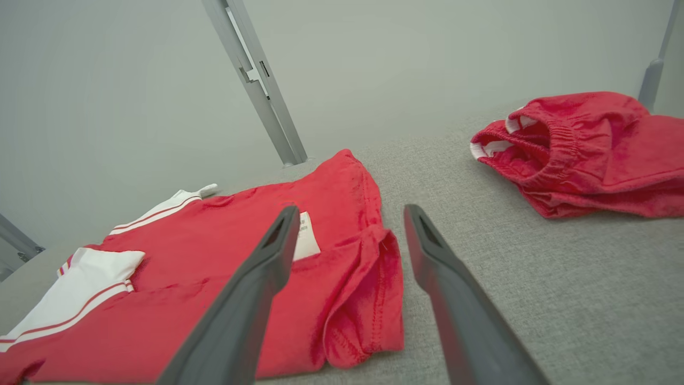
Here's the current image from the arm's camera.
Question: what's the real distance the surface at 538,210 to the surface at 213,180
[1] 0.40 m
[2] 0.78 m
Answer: [2] 0.78 m

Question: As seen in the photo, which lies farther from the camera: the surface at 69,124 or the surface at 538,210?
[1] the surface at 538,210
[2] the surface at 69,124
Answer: [2] the surface at 69,124

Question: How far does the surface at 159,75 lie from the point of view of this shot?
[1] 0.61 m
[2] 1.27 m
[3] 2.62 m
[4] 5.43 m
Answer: [1] 0.61 m

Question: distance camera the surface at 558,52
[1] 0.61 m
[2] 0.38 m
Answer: [1] 0.61 m

